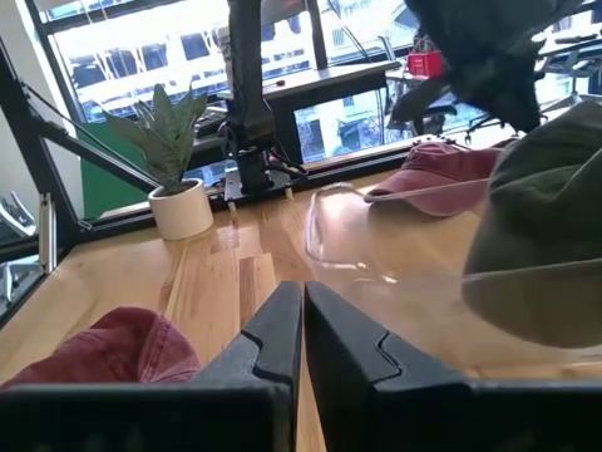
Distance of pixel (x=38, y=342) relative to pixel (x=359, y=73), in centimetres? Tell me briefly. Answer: From pixel (x=359, y=73) to pixel (x=38, y=342) it is 109.5 cm.
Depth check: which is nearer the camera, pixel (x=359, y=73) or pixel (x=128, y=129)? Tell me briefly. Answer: In the comparison between pixel (x=359, y=73) and pixel (x=128, y=129), the closer to the camera is pixel (x=128, y=129).
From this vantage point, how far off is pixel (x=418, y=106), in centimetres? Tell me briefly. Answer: In camera coordinates, pixel (x=418, y=106) has a depth of 35.6 cm.
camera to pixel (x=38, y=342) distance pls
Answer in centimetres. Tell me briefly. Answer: From the viewpoint of this photo, pixel (x=38, y=342) is 45.3 cm away.
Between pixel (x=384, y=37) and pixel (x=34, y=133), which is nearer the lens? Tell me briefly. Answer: Depth-wise, of pixel (x=34, y=133) and pixel (x=384, y=37), the nearer is pixel (x=34, y=133).
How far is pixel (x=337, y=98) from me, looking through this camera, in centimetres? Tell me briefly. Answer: Pixel (x=337, y=98) has a depth from the camera of 123.0 cm.
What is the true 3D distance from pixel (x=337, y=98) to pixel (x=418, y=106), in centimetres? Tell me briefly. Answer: Pixel (x=418, y=106) lies at a distance from pixel (x=337, y=98) of about 91.8 cm.
